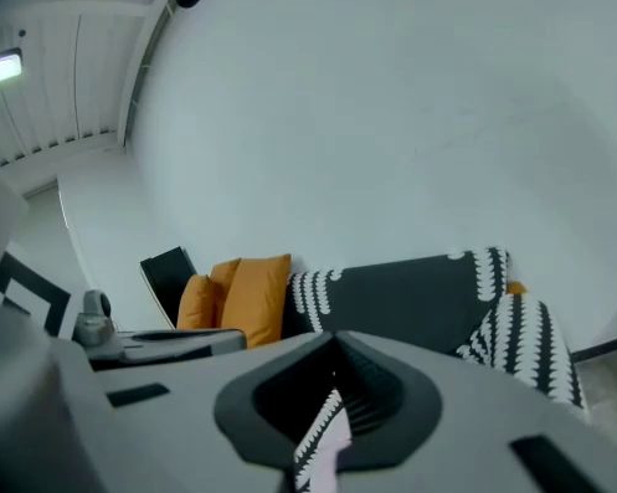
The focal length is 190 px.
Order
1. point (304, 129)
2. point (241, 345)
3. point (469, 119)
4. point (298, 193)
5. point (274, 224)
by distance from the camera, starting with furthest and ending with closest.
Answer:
point (274, 224), point (298, 193), point (304, 129), point (469, 119), point (241, 345)

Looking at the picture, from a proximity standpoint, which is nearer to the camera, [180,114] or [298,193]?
[298,193]

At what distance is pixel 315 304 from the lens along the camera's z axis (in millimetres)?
734

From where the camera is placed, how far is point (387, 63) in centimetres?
34.5

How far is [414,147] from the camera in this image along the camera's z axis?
41.5 cm

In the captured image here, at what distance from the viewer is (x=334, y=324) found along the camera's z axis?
2.290 ft

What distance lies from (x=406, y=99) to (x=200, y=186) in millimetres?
1106

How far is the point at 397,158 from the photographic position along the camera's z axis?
452 millimetres

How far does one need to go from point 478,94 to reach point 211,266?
1569 millimetres

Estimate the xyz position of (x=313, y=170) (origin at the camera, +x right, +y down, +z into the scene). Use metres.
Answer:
(0.013, -0.257, 0.608)

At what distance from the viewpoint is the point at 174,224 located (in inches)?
56.30

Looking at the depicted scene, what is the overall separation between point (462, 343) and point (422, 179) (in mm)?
503

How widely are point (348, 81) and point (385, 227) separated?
465 mm

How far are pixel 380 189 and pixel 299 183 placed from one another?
29.1cm

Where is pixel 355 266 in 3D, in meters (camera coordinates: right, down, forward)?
(0.169, 0.073, 0.659)

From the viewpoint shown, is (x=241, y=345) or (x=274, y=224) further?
(x=274, y=224)

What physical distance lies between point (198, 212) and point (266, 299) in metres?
0.796

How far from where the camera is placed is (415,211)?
1.595ft

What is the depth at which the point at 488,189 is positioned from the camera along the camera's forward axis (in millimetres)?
345

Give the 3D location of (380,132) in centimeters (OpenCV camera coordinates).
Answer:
(19.5, -32.2, 44.5)

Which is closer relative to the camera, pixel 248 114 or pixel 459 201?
pixel 459 201

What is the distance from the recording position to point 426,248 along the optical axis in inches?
19.71

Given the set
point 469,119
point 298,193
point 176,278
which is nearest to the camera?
point 469,119
